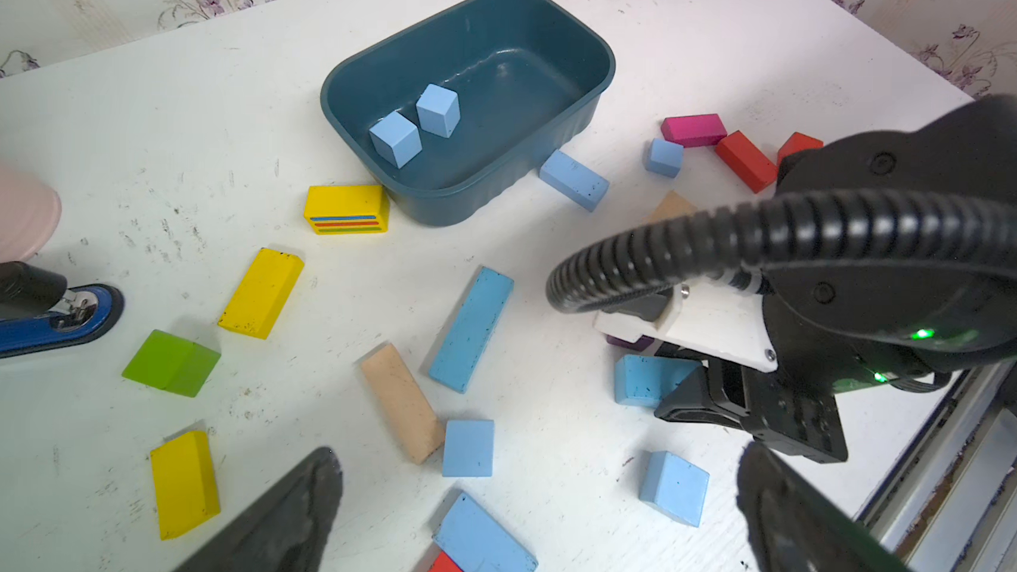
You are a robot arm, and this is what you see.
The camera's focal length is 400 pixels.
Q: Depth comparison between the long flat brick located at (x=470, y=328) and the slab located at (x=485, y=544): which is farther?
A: The long flat brick is further away.
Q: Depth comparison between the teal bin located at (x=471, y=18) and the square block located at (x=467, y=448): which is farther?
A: The teal bin is further away.
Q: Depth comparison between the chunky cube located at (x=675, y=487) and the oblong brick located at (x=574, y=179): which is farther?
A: The oblong brick is further away.
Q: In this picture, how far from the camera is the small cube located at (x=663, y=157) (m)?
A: 0.391 metres or so.
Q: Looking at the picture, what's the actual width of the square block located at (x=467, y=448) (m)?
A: It's about 0.031 metres across.
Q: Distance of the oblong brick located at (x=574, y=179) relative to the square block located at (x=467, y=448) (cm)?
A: Approximately 22.3 centimetres.
